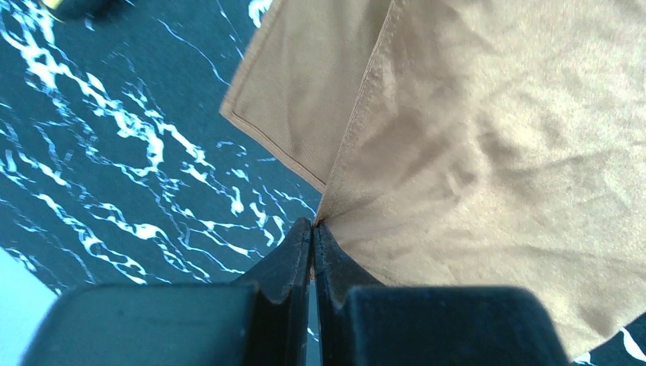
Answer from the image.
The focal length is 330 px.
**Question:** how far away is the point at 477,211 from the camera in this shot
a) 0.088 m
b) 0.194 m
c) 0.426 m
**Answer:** b)

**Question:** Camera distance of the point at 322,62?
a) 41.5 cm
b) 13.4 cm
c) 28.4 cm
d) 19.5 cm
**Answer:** d)

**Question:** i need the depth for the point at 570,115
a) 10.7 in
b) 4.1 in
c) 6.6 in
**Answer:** c)

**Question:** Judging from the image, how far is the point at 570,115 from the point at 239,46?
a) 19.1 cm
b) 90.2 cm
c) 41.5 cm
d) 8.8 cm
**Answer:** a)

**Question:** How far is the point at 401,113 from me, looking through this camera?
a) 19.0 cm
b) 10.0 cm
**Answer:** a)

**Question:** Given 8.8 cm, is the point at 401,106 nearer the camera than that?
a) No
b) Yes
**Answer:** a)

